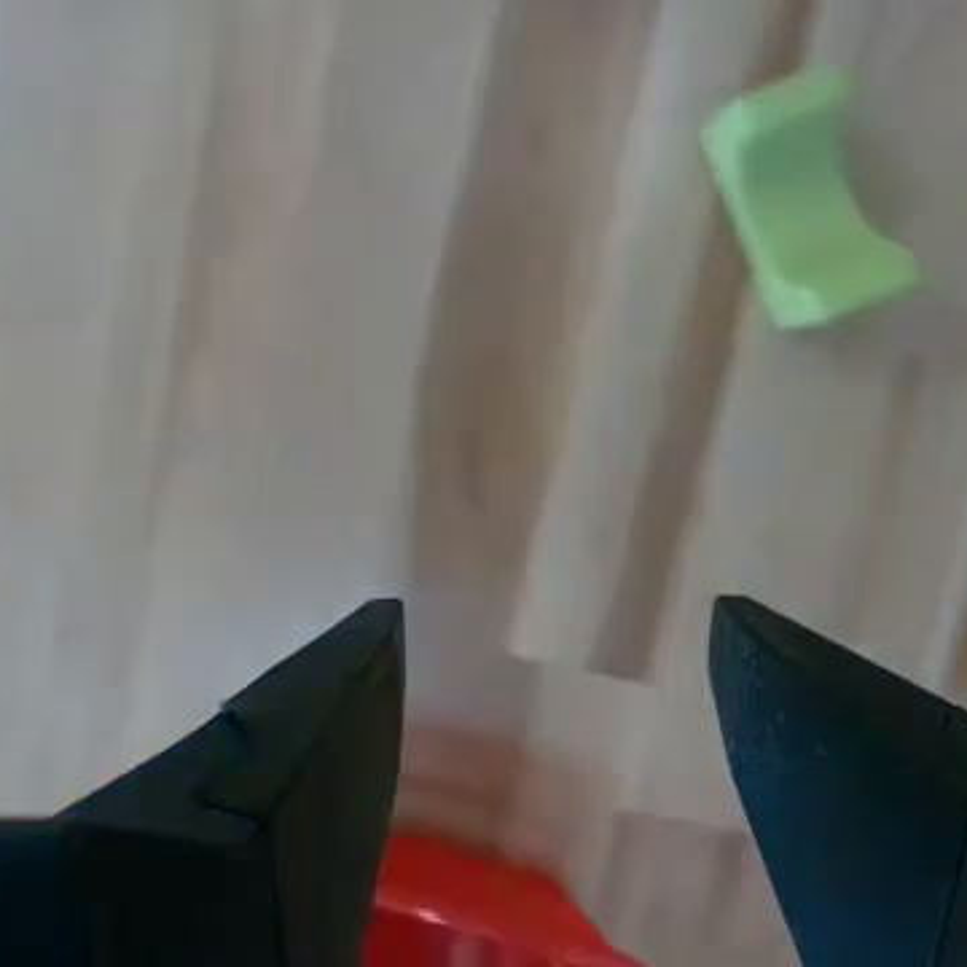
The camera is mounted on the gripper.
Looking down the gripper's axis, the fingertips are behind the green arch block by 15.8 cm.
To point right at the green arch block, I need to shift 7.7 cm right and 4.9 cm up.
